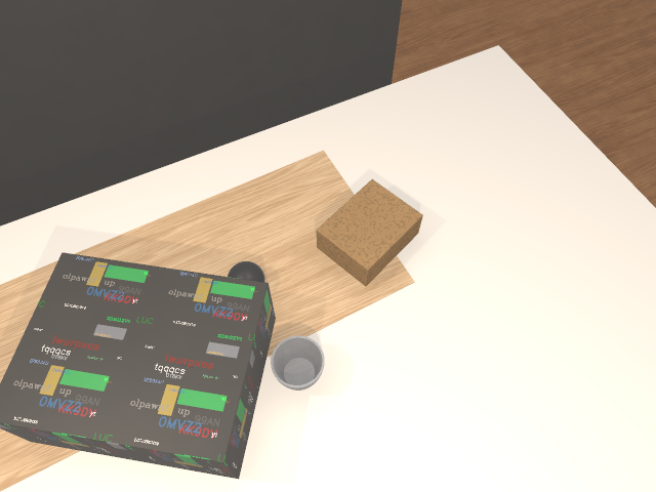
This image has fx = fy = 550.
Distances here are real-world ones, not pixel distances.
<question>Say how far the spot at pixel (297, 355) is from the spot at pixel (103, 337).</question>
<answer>20cm</answer>
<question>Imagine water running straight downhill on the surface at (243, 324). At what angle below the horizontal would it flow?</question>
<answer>0°</answer>
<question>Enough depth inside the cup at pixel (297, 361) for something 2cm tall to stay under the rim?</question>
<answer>yep</answer>
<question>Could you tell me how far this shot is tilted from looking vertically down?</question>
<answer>31°</answer>
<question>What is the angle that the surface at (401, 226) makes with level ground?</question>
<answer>1°</answer>
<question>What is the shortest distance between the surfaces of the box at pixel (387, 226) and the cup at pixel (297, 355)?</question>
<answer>10cm</answer>
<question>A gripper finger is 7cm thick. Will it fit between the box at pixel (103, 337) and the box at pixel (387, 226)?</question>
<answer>yep</answer>
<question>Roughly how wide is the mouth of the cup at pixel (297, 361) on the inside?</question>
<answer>5cm</answer>
